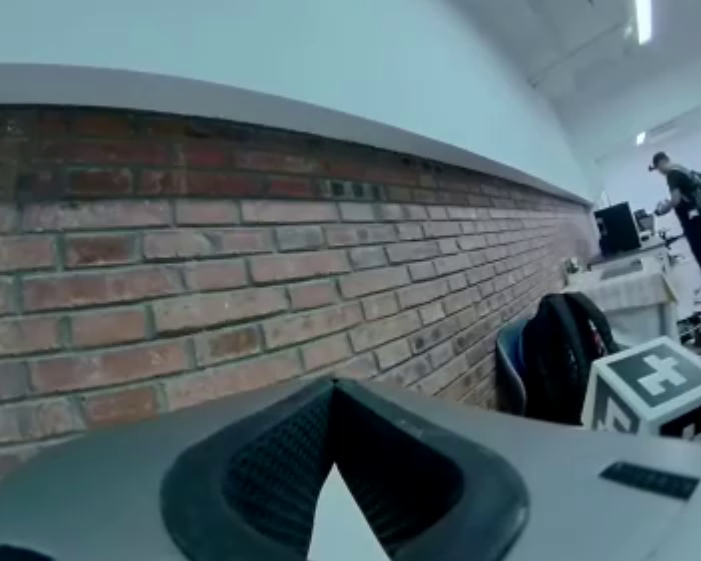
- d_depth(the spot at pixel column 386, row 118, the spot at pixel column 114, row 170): 27.8 cm
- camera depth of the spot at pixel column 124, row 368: 37.3 cm
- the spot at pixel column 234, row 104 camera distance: 47.0 cm
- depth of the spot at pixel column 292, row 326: 56.5 cm
